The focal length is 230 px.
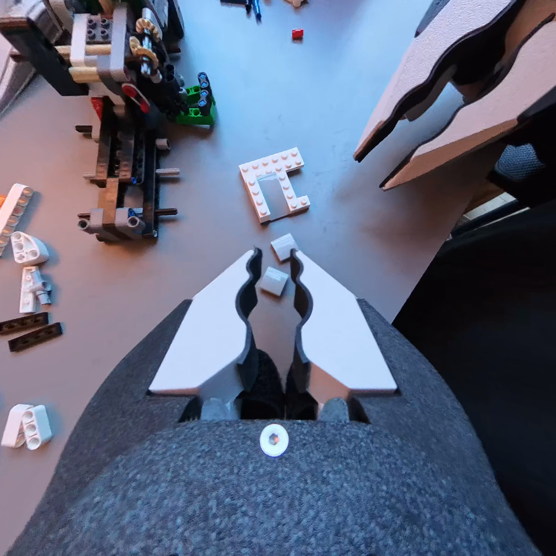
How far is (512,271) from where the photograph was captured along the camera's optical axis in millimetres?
159

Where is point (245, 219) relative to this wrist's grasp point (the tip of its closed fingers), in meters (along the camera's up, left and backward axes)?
(0.030, 0.025, -0.025)

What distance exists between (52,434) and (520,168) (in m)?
0.461

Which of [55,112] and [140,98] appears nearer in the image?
[140,98]

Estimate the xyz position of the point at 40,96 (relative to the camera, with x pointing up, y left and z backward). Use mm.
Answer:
(147, 193, -189)

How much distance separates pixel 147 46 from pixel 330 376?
0.209m

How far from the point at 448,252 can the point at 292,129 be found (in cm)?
16.9

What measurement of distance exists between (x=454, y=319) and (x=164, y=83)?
0.840 feet

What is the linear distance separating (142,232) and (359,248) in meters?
0.158

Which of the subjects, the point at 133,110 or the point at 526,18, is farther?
the point at 133,110

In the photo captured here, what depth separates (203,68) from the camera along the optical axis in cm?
19.9

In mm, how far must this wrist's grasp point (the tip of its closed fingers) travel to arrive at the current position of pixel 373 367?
97

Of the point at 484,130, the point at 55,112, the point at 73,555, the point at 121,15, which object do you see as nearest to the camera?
the point at 73,555

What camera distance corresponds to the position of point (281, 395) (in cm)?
15.6

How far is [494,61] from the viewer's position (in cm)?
14.1

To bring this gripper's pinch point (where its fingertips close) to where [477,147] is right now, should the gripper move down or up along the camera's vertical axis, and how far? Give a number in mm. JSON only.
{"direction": "up", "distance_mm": 58}

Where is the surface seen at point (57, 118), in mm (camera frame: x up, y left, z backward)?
(127, 176, -186)

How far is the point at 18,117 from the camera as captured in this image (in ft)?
0.607

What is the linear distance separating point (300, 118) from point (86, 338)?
0.762 ft

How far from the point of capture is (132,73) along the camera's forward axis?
150 mm

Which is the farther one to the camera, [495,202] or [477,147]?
[495,202]

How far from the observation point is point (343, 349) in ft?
0.245

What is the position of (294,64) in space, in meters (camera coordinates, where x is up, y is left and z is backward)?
(0.185, -0.014, -0.203)

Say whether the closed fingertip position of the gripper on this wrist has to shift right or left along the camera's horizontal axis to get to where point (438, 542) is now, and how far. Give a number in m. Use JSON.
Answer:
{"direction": "right", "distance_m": 0.026}

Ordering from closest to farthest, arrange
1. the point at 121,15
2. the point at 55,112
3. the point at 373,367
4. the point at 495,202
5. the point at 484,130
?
1. the point at 373,367
2. the point at 484,130
3. the point at 121,15
4. the point at 55,112
5. the point at 495,202

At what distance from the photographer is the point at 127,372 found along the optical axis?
6.7cm

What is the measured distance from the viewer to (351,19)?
0.700 ft
